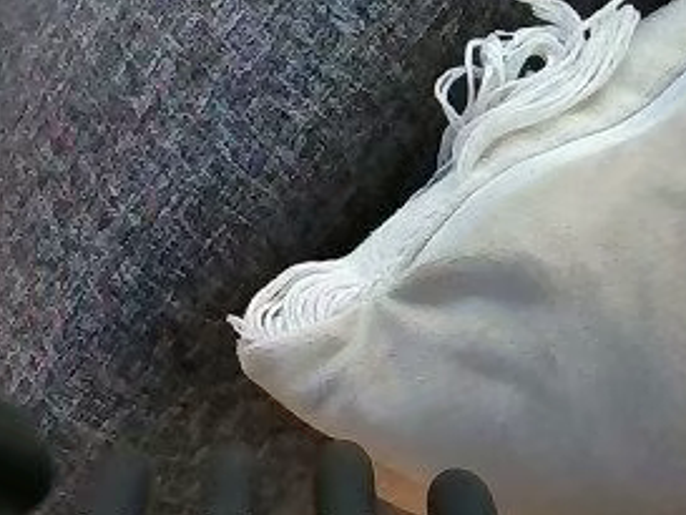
* **camera proximity the surface at (179,295) vs the surface at (539,365):** The surface at (539,365)
* **depth reading for the surface at (368,154):** 21 cm
* **range to the surface at (167,84):** 22 cm
* **the surface at (315,378) camera distance:** 17 cm
* **range to the surface at (629,99):** 18 cm
